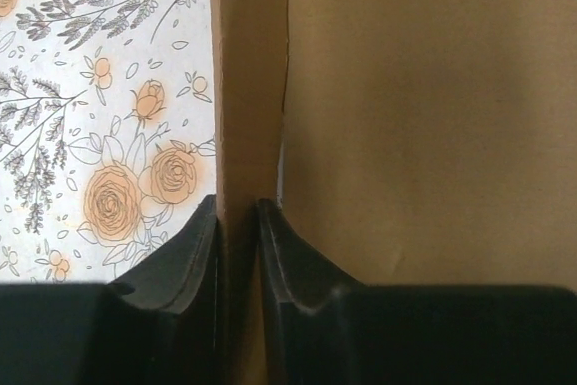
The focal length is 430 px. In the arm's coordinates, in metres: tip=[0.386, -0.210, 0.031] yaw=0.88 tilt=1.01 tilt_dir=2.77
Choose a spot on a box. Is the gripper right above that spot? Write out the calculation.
Box: pixel (442, 38)
Spot straight below the gripper: (277, 203)
Offset right in the picture ~ 0.064 m
Offset up in the picture ~ 0.059 m
Picture right, in the arm's axes = (cos(yaw), sin(yaw)) = (cos(0.88), sin(0.88)) = (0.637, 0.771)
Picture up, in the arm's axes = (-sin(yaw), cos(yaw)) = (-0.771, 0.637)
Move = offset right * picture right + offset up * picture up = 0.064 * (0.637, 0.771) + 0.059 * (-0.771, 0.637) = (-0.005, 0.087) m
Goal = tip + move = (0.386, -0.210) + (-0.005, 0.087) = (0.381, -0.123) m
Distance to move = sqrt((-0.005)**2 + 0.087**2) = 0.087 m
Lined up (within 0.02 m)? 0.087 >= 0.02, so no
